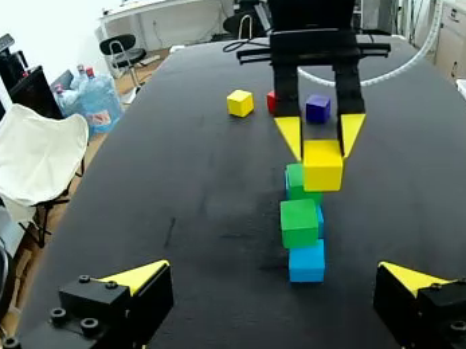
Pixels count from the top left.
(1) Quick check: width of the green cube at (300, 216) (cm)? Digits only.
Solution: 3.0
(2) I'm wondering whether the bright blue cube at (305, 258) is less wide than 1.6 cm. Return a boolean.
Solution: false
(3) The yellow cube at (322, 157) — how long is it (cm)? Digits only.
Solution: 4.2
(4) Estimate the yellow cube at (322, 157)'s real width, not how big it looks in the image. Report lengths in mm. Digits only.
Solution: 29
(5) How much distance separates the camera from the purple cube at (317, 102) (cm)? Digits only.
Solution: 41.3
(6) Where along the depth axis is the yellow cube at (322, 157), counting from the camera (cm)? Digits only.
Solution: 22.1
